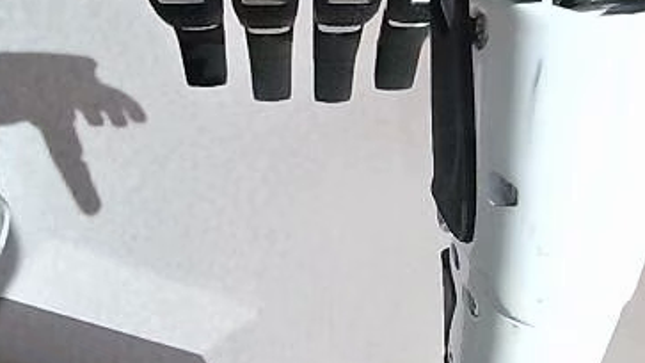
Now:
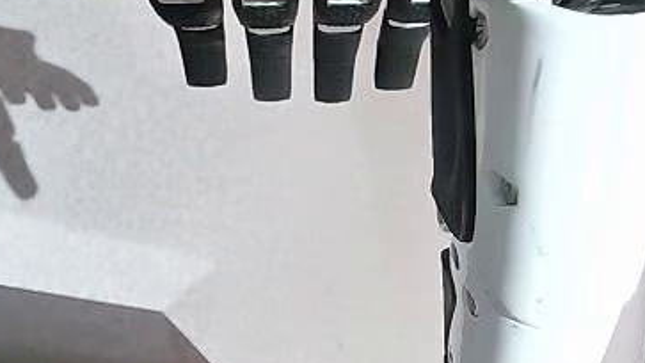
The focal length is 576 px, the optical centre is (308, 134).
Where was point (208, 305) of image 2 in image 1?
[248, 353]
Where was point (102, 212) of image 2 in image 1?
[154, 252]
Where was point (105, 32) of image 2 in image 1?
[174, 82]
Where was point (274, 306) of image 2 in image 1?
[313, 362]
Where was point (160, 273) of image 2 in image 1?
[204, 316]
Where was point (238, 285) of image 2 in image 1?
[279, 337]
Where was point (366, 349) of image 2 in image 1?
out of view
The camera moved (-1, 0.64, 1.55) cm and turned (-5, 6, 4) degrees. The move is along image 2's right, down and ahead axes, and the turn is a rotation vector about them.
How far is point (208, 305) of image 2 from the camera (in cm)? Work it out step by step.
In image 1: (248, 353)
Lens distortion: small
Without the rotation = (248, 353) rotated by (5, -6, -4) degrees = (202, 306)
Parallax in x = 202 - 208 = -6 px, too small to triangulate
Estimated depth: about 70.4 cm
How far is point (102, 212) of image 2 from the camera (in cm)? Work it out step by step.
In image 1: (154, 252)
Lens distortion: small
Without the rotation = (154, 252) rotated by (5, -6, -4) degrees = (97, 216)
Parallax in x = 97 - 102 = -5 px, too small to triangulate
Estimated depth: about 61.3 cm
